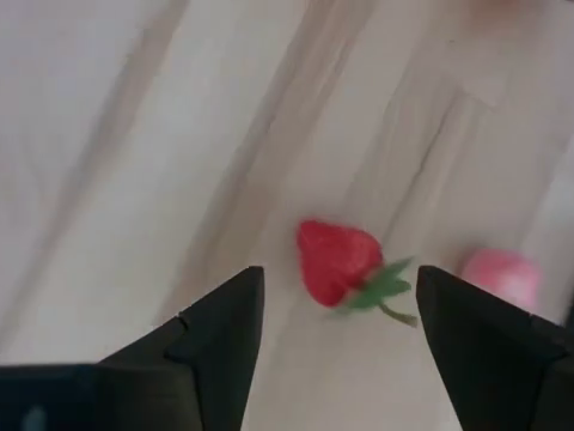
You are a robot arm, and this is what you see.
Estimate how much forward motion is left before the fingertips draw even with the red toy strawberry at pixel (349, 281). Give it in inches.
0.9 in
